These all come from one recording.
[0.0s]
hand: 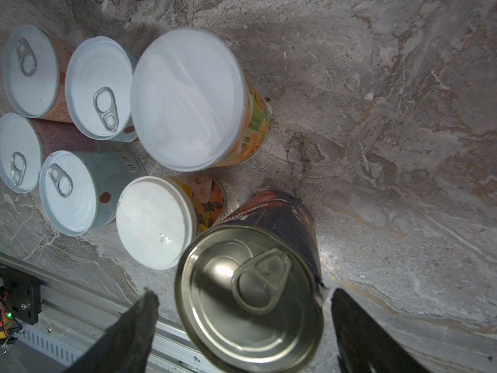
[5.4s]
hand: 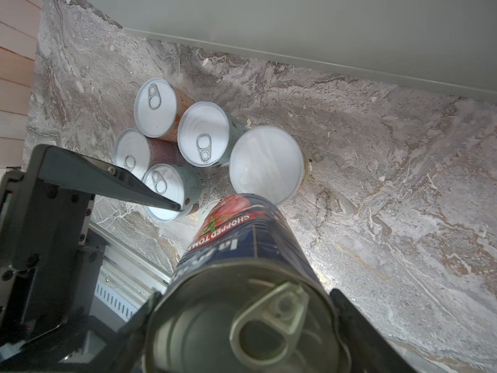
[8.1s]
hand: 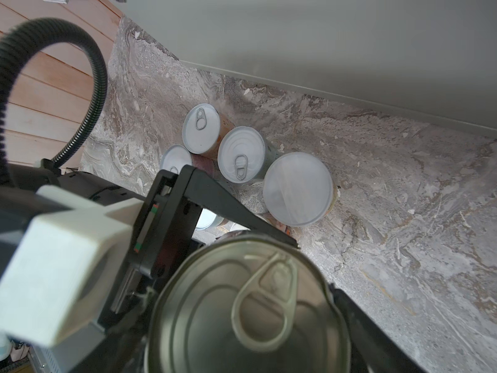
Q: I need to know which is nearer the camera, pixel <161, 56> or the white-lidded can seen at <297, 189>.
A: white-lidded can seen at <297, 189>
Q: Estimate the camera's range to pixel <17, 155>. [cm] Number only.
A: 53.7
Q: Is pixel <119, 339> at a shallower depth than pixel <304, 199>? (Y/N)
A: Y
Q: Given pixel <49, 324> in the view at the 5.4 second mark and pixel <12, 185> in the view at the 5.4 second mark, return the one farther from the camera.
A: pixel <49, 324> in the view at the 5.4 second mark
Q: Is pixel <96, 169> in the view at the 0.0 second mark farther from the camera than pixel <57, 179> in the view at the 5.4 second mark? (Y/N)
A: Y
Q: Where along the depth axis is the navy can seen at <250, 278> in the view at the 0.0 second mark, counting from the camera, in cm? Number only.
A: 9.8
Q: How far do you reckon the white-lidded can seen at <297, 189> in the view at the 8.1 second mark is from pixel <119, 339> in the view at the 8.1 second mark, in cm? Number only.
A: 18.9
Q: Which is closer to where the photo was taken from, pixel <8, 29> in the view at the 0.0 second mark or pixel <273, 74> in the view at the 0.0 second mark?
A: pixel <273, 74> in the view at the 0.0 second mark
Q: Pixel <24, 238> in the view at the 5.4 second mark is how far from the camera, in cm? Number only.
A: 11.8
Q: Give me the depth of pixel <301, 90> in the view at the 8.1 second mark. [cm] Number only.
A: 30.6
